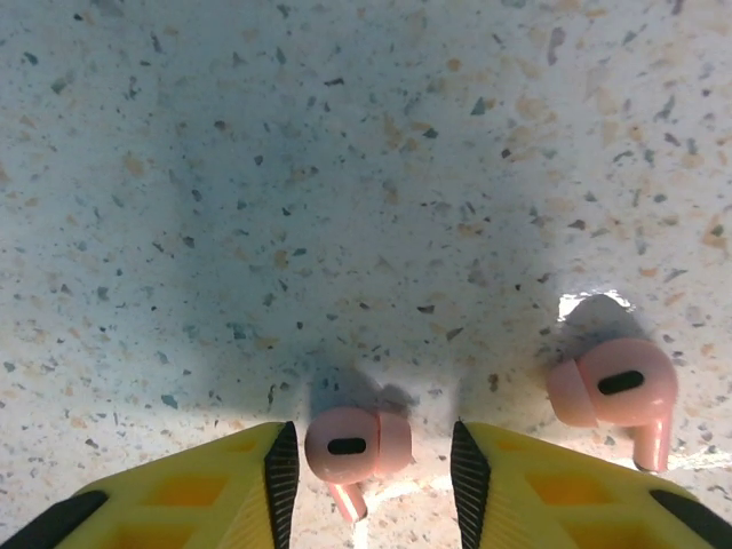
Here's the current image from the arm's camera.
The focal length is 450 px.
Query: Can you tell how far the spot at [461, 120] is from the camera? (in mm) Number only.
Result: 73
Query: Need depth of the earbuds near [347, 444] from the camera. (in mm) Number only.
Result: 87
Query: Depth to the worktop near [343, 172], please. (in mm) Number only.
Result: 78
